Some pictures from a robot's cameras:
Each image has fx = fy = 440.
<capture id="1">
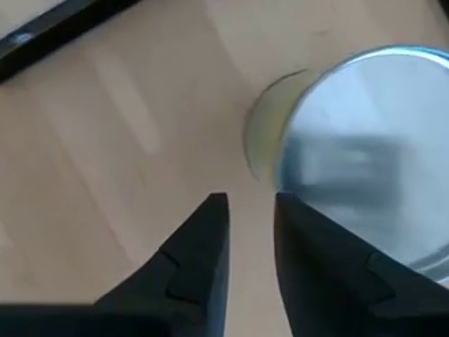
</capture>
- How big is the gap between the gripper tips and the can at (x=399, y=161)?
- about 4.5 centimetres
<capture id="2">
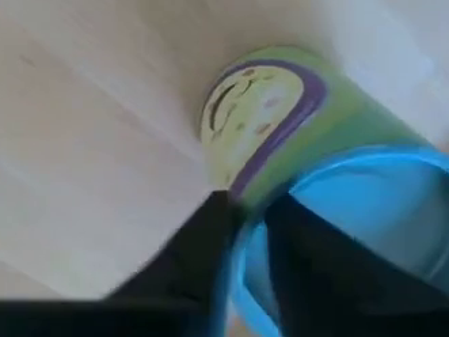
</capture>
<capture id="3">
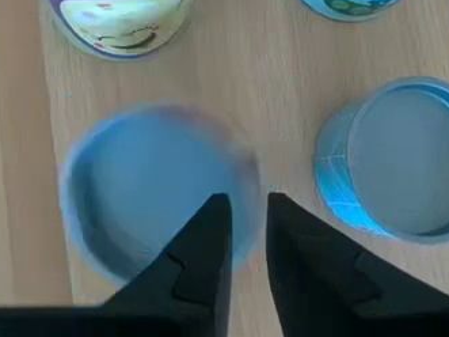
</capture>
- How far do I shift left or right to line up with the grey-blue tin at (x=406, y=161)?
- right 6.9 centimetres
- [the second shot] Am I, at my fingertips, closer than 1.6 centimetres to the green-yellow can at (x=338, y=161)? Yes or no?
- no
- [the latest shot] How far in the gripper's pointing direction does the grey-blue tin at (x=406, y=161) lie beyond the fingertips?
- about 6.0 centimetres
